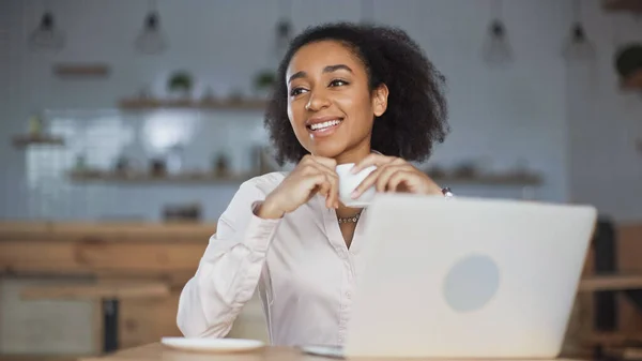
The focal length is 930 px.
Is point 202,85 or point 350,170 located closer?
point 350,170

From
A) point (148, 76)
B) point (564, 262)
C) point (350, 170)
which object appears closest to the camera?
point (564, 262)

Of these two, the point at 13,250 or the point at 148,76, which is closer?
the point at 13,250

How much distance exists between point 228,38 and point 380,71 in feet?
17.7

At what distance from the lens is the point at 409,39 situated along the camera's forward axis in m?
2.03

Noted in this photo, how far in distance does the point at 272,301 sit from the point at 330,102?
379 mm

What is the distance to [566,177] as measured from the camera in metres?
7.09

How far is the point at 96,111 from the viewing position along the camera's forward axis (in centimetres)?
709

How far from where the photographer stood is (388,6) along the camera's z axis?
23.7ft

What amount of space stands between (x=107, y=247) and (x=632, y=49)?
3170 mm

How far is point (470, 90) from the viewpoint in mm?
7188

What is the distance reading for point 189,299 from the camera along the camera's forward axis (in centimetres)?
150

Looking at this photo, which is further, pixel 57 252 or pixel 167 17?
pixel 167 17

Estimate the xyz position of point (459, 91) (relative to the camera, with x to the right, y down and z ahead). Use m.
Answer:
(1.07, -0.69, 7.20)

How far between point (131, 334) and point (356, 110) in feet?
10.1

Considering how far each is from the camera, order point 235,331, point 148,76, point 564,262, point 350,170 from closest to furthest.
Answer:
point 564,262 < point 350,170 < point 235,331 < point 148,76

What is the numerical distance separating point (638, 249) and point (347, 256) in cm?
386

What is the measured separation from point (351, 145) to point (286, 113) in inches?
12.3

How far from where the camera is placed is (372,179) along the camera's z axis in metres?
1.26

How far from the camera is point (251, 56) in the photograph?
23.4 ft

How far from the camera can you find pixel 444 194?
148 centimetres

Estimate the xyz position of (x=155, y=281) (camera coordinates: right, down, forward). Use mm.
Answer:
(-806, 490, 4551)

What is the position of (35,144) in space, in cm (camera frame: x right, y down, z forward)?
(-217, -28, 709)
